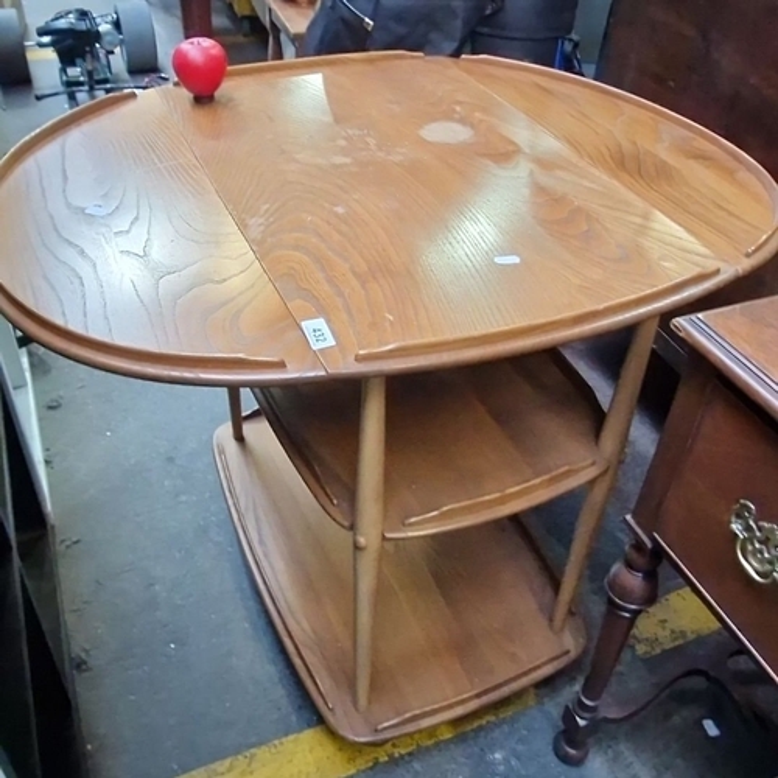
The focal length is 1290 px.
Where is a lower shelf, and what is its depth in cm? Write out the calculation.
Position in the image: (419, 609)
Opposite edges: (220, 475), (537, 680)
Apparent size = √((537 - 220)² + (680 - 475)²) = 378 px
Physical size ≈ 56.1 cm
Distance = focal length × physical size / apparent size = 1290 × 56.1 / 378 = 191.5 cm
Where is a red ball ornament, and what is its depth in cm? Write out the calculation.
Position in the image: (199, 67)
Opposite edges: (195, 38), (206, 101)
Apparent size = √((206 - 195)² + (101 - 38)²) = 64 px
Physical size ≈ 8.6 cm
Distance = focal length × physical size / apparent size = 1290 × 8.6 / 64 = 173.3 cm
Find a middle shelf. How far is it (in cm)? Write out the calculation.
Position in the image: (447, 441)
Opposite edges: (285, 450), (596, 434)
Apparent size = √((596 - 285)² + (450 - 434)²) = 311 px
Physical size ≈ 39.5 cm
Distance = focal length × physical size / apparent size = 1290 × 39.5 / 311 = 163.8 cm
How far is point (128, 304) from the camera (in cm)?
138.6
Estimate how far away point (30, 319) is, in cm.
136.3
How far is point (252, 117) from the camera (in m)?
1.733
